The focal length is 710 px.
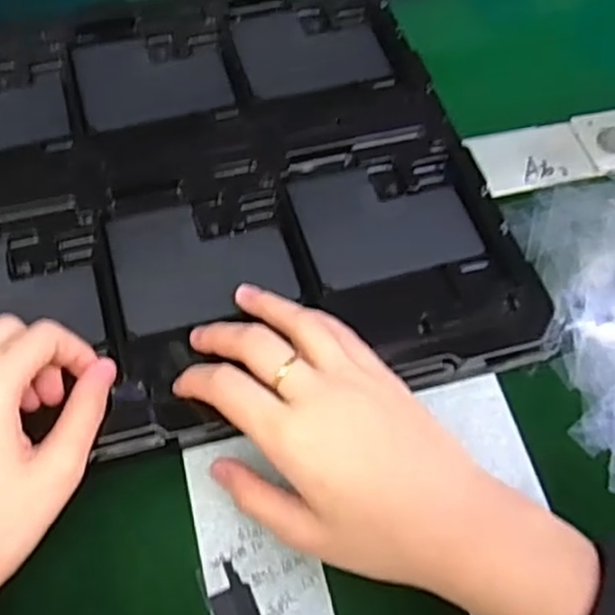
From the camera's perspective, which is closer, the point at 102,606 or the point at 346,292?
the point at 102,606

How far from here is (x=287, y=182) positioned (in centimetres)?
39.1

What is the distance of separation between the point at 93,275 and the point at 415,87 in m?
0.22

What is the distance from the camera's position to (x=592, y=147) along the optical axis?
0.45 metres

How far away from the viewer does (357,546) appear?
301mm

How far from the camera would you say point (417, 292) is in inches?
14.93

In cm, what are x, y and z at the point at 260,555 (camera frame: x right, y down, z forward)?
(-2.3, 10.9, 33.7)

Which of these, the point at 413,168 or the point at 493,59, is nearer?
the point at 413,168

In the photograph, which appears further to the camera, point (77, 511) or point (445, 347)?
point (445, 347)

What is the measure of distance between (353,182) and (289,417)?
15.5cm

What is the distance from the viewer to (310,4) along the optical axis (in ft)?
1.49

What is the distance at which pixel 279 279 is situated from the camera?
0.37 m

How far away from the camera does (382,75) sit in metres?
0.44

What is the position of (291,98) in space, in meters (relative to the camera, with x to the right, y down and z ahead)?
(-0.010, -0.127, 0.421)

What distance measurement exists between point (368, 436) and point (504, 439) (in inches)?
3.84

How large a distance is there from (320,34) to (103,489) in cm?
30.5

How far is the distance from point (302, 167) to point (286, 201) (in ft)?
0.09

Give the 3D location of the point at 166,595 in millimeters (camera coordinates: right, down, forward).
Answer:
(-63, 123, 322)

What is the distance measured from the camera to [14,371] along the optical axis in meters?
0.29

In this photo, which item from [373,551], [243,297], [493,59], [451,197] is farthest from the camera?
[493,59]

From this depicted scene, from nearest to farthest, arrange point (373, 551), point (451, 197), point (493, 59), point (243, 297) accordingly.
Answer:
1. point (373, 551)
2. point (243, 297)
3. point (451, 197)
4. point (493, 59)

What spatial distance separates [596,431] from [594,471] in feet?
0.07

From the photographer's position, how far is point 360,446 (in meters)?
0.30
